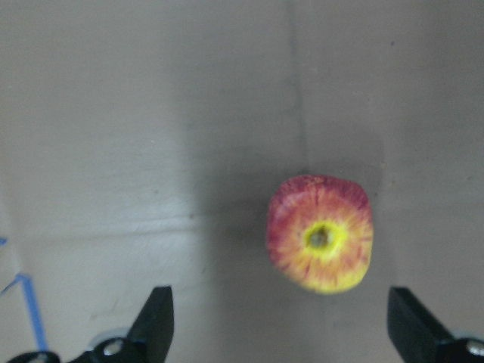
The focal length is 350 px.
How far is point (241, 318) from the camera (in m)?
0.24
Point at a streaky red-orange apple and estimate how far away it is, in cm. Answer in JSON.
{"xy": [320, 224], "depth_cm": 15.6}
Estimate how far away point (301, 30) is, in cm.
20.1
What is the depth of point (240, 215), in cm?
22.6
